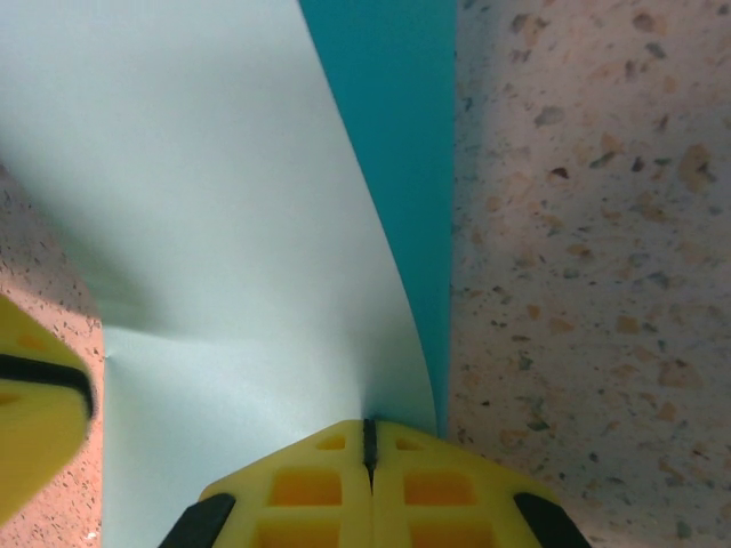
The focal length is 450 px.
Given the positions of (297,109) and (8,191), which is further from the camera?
(8,191)

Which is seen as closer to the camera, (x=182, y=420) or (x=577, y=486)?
(x=577, y=486)

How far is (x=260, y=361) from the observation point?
0.102 metres

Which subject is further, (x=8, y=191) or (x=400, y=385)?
(x=8, y=191)

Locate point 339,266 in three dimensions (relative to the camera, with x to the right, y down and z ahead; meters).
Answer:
(-0.005, -0.002, 0.085)

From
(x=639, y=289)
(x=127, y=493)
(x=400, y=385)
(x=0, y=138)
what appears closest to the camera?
(x=639, y=289)

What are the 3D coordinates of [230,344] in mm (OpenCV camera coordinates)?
(-32, 15, 105)

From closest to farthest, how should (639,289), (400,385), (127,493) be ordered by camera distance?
(639,289) < (400,385) < (127,493)

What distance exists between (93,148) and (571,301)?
11.2 cm

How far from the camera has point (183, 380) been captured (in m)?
0.118

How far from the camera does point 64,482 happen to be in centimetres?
16.6

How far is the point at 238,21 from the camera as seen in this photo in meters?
0.081

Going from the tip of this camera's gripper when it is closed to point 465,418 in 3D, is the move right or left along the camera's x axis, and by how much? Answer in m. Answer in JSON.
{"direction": "right", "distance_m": 0.017}

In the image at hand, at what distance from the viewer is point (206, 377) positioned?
11.3 cm

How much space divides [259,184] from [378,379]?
0.045m

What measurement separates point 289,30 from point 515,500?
0.082 m

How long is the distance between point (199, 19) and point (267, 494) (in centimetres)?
8.5

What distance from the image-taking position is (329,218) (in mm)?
83

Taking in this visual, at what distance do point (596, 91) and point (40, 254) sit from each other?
0.148 meters

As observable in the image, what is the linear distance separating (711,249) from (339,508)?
0.061 meters

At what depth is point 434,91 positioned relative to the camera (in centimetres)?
6.9

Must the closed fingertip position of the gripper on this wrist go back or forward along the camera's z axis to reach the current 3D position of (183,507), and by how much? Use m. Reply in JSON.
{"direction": "forward", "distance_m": 0.042}

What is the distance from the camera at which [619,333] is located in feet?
0.220

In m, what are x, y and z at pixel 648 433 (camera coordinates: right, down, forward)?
(0.044, 0.024, 0.069)

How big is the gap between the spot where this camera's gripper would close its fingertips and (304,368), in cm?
2.2

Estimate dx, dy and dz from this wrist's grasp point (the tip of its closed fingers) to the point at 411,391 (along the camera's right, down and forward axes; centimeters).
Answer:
(0.7, -1.3, -0.7)

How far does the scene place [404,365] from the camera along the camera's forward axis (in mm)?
85
